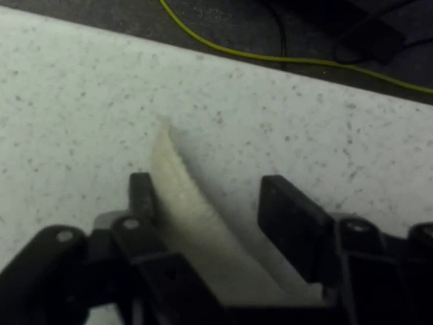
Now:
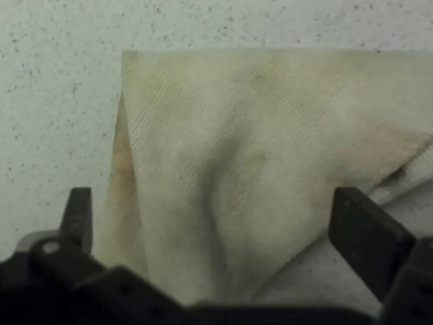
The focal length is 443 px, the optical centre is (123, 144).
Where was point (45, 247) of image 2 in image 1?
on the gripper
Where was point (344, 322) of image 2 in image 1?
on the gripper
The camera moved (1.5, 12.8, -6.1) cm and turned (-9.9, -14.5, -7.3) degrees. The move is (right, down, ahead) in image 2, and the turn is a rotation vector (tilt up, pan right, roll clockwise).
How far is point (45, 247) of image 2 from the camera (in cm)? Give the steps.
In image 1: it moves with the camera, so can't triangulate
Estimated depth ≈ 11.4 cm
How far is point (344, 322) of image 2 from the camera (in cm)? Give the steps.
In image 1: it moves with the camera, so can't triangulate
Estimated depth ≈ 9.1 cm
